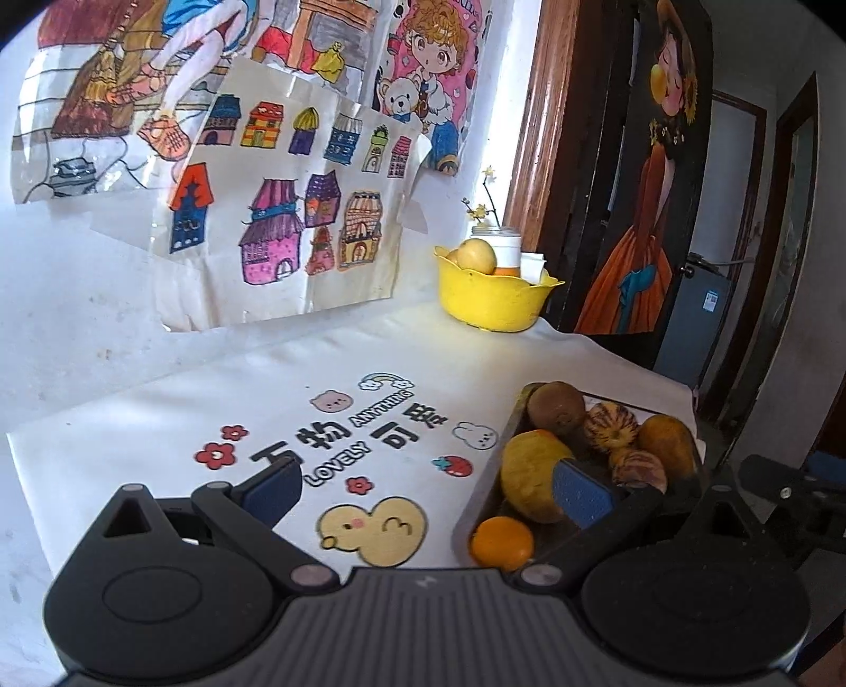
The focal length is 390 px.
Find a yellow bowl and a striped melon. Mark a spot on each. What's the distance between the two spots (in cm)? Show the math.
Yellow bowl: at (486, 302), depth ~ 56.2 cm
Striped melon: at (609, 425), depth ~ 31.9 cm
Gap across the image ~ 16.5 cm
Depth gap = 56.2 - 31.9 = 24.3 cm
Total distance = sqrt(gap across the image**2 + depth gap**2) = sqrt(16.5**2 + 24.3**2) = 29.4 cm
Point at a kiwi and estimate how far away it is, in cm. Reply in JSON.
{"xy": [556, 406], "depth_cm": 34.0}
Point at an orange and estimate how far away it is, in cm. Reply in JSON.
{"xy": [500, 542], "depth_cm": 20.0}
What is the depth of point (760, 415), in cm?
116.9
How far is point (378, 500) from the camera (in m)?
0.247
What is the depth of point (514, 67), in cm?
57.3
